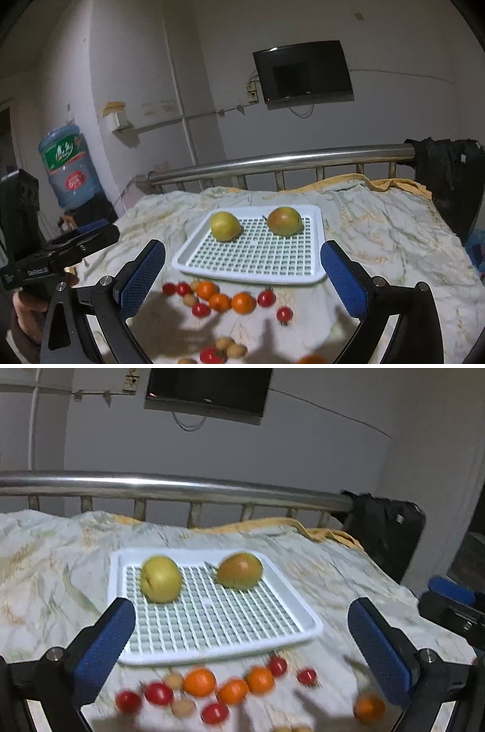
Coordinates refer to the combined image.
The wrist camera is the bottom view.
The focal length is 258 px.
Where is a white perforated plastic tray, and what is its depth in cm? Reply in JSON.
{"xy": [298, 623], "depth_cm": 40.6}
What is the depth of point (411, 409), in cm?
186.7
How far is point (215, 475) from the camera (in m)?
1.711
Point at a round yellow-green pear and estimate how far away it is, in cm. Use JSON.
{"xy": [161, 578], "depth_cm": 35.4}
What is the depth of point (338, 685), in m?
0.297
